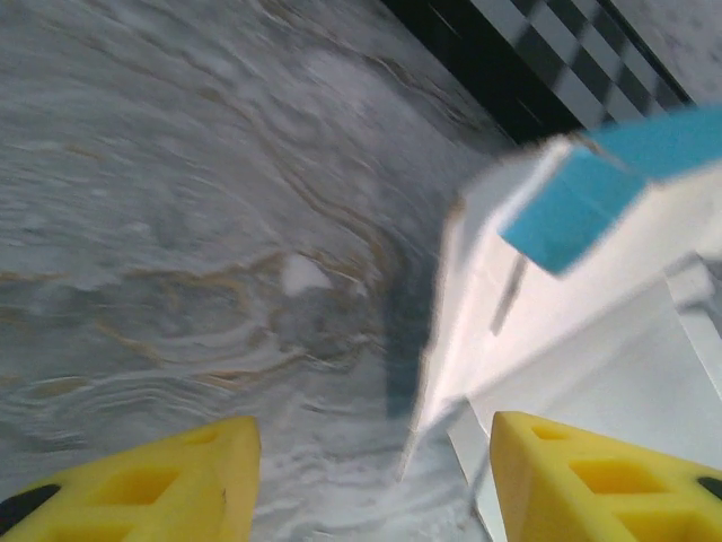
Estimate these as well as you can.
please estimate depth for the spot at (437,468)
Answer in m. 0.192 m.
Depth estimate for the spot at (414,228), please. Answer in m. 0.232 m.
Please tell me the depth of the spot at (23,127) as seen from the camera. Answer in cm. 15.4 cm.
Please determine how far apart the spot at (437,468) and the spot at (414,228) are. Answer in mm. 115 mm.
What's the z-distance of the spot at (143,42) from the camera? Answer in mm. 189 mm.
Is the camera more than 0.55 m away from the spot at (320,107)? No.
